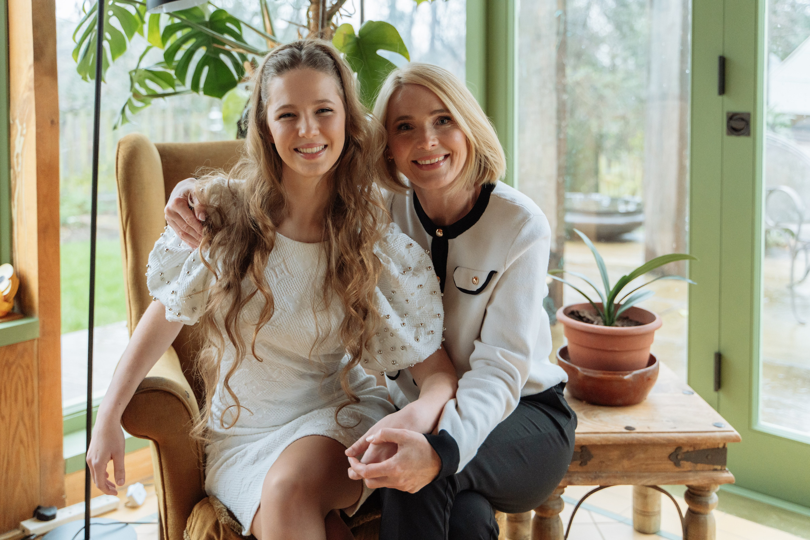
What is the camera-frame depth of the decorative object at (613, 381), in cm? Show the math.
Edges: (557, 363), (658, 374)
Physical size parallel to the image plane ≈ 21.6 cm
Size in pixels = √((658 - 557)² + (374 - 363)²) = 102 px
Focal length ≈ 940 px
Depth = focal length × physical size / size in pixels = 940 × 21.6 / 102 = 199.1 cm
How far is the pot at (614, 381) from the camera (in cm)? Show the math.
Edges: (557, 363), (658, 374)
Physical size parallel to the image plane ≈ 21.6 cm
Size in pixels = √((658 - 557)² + (374 - 363)²) = 102 px
Depth = focal length × physical size / size in pixels = 940 × 21.6 / 102 = 199.1 cm
